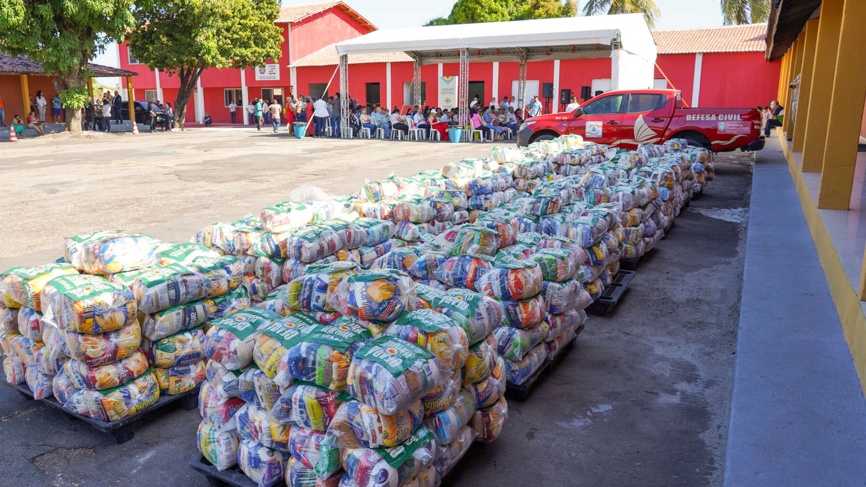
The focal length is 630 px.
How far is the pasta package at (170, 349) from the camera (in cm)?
415.2
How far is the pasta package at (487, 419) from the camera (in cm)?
346.5
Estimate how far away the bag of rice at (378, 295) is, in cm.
313.9
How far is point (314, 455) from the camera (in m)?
2.873
